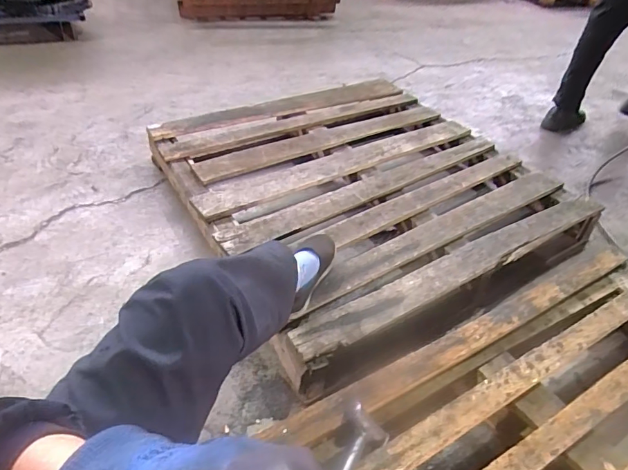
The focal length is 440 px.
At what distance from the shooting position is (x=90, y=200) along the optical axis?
1.308 meters

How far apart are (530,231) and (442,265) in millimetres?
271

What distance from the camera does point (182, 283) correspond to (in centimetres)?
45.7

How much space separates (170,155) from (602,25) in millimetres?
1433

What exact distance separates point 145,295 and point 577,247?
1.164 m

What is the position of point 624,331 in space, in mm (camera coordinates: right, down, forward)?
(687, 213, 981)

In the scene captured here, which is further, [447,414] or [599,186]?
[599,186]

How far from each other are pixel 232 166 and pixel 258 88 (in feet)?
2.874

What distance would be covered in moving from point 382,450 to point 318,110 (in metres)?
1.175

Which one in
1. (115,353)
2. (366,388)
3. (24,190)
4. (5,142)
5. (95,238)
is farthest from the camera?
(5,142)

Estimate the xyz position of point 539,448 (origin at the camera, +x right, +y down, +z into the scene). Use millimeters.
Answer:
(336, 318, 660)

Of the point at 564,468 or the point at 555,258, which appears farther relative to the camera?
the point at 555,258

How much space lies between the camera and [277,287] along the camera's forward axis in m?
0.648

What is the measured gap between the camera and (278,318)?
2.145 feet

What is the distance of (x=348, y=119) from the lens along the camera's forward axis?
153.5 cm

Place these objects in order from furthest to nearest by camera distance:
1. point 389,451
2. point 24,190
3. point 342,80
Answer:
point 342,80 > point 24,190 > point 389,451

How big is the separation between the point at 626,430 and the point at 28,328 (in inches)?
47.64

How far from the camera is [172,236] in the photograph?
3.873ft

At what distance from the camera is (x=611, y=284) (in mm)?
957

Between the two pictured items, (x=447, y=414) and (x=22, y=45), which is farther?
(x=22, y=45)

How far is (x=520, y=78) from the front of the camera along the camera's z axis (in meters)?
2.003

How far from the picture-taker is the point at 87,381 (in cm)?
40.2

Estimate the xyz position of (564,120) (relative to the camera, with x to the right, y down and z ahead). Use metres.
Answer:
(0.968, -0.443, 1.719)
